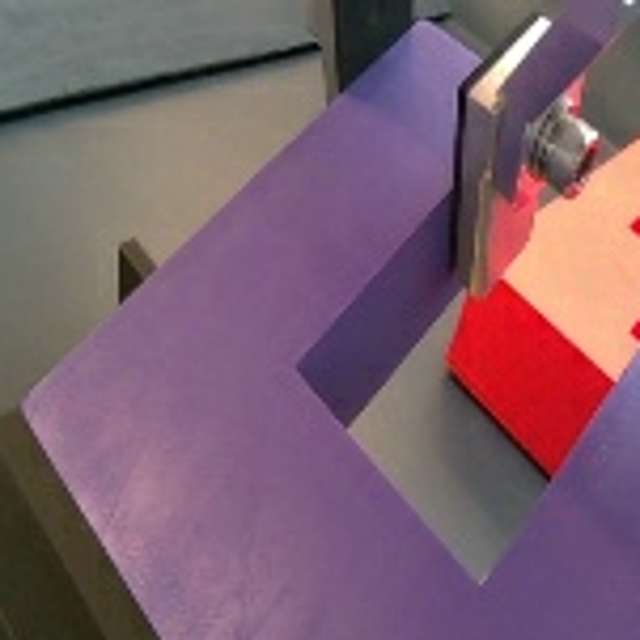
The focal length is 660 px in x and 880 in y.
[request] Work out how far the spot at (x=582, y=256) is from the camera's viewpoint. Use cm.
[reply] 30.3cm.
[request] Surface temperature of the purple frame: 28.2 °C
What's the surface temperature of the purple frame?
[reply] The purple frame's surface is at 28.2 °C.
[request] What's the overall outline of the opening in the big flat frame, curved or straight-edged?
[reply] Straight-edged
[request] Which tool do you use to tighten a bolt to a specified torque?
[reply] A torque wrench
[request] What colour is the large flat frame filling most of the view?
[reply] Purple
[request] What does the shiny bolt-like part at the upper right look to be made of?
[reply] Metal
